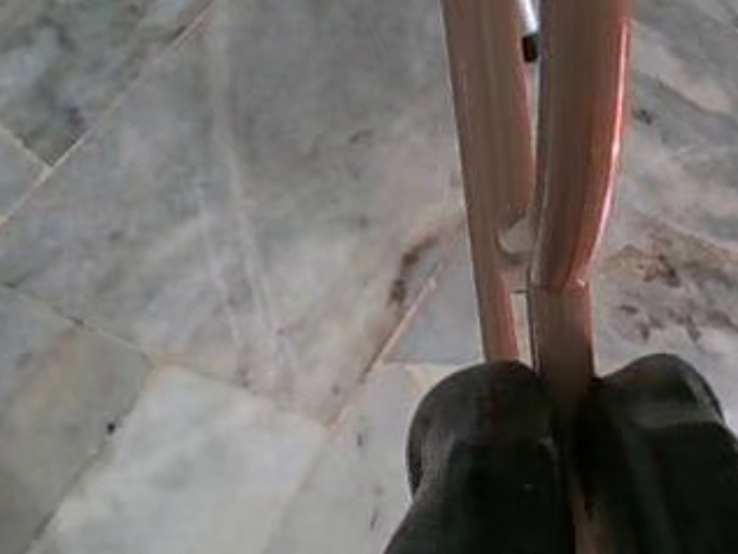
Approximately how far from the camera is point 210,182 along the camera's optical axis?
85.9 cm

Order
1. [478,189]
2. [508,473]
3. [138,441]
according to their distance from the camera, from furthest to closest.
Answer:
1. [138,441]
2. [478,189]
3. [508,473]

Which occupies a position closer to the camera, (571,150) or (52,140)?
(571,150)

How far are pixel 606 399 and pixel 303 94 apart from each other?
85.4cm

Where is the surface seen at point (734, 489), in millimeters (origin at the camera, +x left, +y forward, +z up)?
(-27, 68, -16)

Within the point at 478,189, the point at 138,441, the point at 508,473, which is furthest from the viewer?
the point at 138,441

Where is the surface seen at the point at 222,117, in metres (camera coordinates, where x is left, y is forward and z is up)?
(0.127, 0.880, 0.140)

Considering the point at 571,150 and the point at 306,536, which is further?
the point at 306,536

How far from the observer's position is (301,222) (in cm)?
87.7

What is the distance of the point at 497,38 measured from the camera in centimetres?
11.8

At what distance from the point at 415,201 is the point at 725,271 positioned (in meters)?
0.37

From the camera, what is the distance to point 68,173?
2.697 feet

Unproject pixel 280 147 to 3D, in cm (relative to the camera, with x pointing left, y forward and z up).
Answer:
(7.7, 89.1, 11.6)

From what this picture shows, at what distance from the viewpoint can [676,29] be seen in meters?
1.10

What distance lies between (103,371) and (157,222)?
0.13m

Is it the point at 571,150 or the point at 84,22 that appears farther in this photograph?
the point at 84,22

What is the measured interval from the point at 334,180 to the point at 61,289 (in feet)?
0.83

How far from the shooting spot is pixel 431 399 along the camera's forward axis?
0.09m

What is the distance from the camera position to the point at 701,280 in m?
1.01

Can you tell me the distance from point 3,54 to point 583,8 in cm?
83.5

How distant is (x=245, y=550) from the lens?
30.84 inches

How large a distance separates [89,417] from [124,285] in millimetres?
110

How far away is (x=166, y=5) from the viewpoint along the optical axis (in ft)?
2.94
